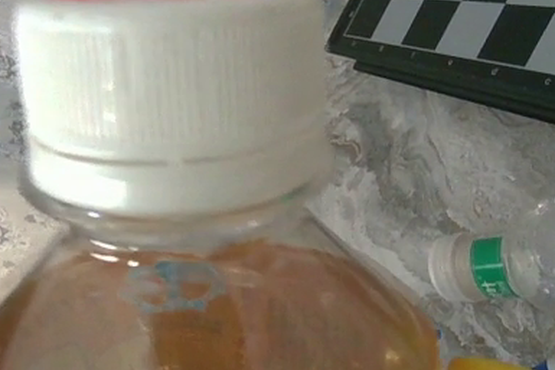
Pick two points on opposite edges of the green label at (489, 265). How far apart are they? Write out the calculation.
Actual span ≈ 3.1 cm
Endpoints: (482, 239), (497, 295)
Apparent span = sqrt((497 - 482)^2 + (295 - 239)^2) = 58 px
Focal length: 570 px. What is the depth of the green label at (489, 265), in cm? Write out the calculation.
Distance = focal length * actual span / apparent span = 570 * 3.1 / 58 = 30.5 cm
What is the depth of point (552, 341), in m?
0.31
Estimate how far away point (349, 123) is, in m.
0.53
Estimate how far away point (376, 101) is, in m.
0.51
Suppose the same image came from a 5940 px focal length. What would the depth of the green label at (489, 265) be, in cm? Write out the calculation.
Distance = focal length * actual span / apparent span = 5940 * 3.1 / 58 = 317.5 cm
